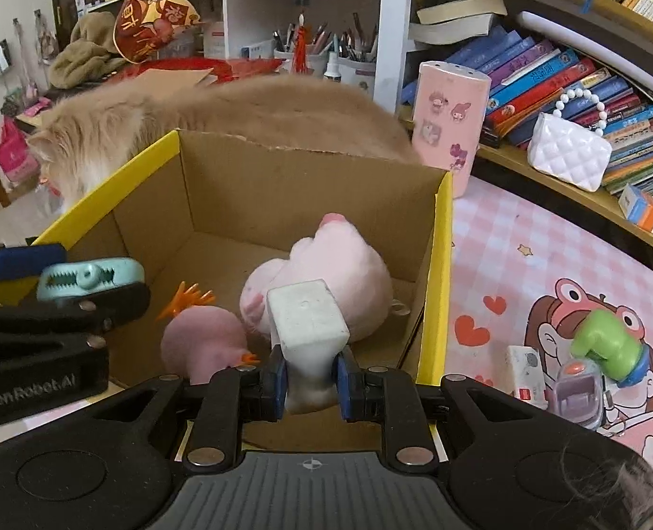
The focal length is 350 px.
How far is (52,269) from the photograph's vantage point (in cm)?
15.6

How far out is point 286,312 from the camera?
13.5cm

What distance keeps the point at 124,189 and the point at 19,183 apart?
2425 mm

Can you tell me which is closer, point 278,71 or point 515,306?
point 515,306

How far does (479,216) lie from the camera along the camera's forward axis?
1.340 feet

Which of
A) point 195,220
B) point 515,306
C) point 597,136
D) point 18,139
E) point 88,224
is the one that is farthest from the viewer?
point 18,139

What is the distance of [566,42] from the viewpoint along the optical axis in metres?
0.34

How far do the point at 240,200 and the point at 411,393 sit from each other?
26.1 centimetres

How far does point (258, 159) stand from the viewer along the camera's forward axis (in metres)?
0.28

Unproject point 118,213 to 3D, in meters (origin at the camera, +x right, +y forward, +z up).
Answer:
(-0.157, 0.234, 0.040)

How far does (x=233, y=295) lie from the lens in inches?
11.62

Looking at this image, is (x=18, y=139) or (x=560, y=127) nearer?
(x=560, y=127)

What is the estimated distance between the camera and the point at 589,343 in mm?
213

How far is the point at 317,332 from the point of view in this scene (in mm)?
126

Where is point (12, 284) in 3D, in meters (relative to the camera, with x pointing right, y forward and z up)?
(-0.181, 0.146, -0.011)

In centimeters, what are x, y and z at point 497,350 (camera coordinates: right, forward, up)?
(14.4, 26.9, -7.1)

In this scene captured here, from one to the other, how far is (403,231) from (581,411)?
197 mm

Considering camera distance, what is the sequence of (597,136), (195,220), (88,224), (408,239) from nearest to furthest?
(88,224)
(408,239)
(195,220)
(597,136)

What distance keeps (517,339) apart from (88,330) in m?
0.31

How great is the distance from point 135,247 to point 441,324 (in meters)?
0.24

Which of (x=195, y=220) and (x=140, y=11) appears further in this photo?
(x=140, y=11)

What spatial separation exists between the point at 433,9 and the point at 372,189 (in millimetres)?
383

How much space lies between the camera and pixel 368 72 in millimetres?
634
